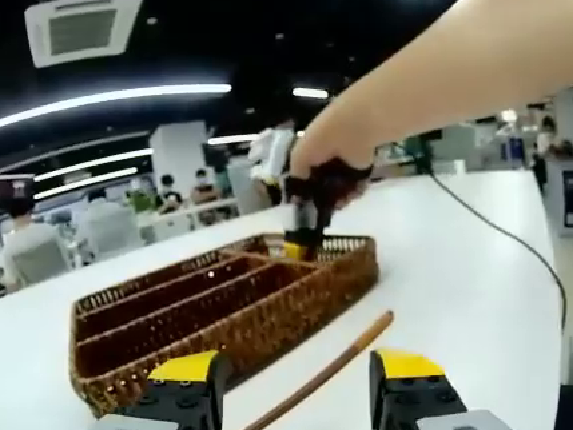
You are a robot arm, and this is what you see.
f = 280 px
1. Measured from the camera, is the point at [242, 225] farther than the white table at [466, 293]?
Yes.
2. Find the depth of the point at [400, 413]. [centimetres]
6.3 centimetres.
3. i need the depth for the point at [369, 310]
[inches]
10.4 inches.
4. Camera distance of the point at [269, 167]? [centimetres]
36.9 centimetres.
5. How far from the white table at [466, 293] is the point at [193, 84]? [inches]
141.4 inches.
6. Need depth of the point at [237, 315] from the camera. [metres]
0.200 metres.
